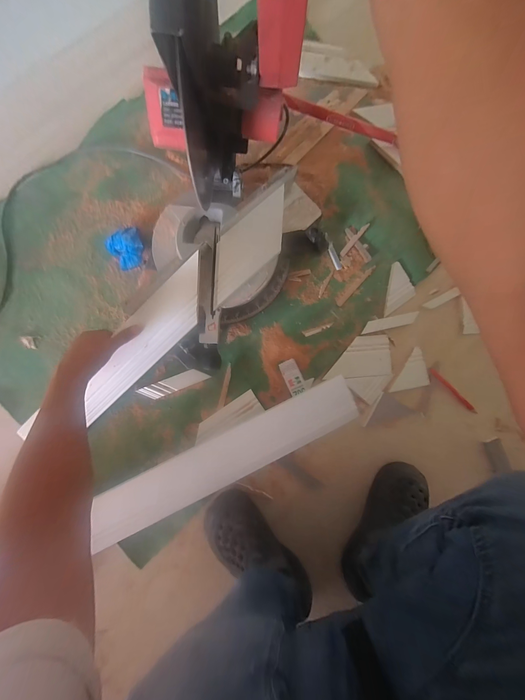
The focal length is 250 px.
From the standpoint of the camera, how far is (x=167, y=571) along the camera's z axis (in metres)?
0.57

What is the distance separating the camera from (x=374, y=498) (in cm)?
55.7

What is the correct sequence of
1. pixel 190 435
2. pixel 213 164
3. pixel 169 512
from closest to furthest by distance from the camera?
pixel 213 164 → pixel 169 512 → pixel 190 435

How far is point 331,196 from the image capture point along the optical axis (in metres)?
0.61

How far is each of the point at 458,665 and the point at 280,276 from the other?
585 millimetres

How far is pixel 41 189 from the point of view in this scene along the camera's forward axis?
574 millimetres

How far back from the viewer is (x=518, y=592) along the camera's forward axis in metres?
0.21

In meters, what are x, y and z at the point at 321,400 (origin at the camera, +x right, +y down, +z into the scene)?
(0.123, 0.105, 0.518)

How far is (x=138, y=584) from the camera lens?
0.55 m

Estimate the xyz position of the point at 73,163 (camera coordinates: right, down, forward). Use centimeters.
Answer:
(-44.5, -43.7, 58.5)

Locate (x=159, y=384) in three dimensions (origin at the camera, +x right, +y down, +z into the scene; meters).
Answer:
(-0.233, 0.078, 0.563)

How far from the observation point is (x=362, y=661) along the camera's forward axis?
0.29 meters

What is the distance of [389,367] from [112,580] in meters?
0.78

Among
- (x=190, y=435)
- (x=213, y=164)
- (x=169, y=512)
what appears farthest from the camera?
(x=190, y=435)

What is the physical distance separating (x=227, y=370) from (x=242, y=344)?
7.1cm

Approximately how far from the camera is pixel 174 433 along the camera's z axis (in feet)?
1.88

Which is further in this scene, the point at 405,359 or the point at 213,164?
the point at 405,359

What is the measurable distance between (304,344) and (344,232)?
0.30 m

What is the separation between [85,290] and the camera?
22.75 inches

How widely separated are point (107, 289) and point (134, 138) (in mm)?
368

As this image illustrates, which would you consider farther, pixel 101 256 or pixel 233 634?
pixel 101 256

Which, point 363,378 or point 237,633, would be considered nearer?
point 237,633

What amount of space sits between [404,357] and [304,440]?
12.63 inches
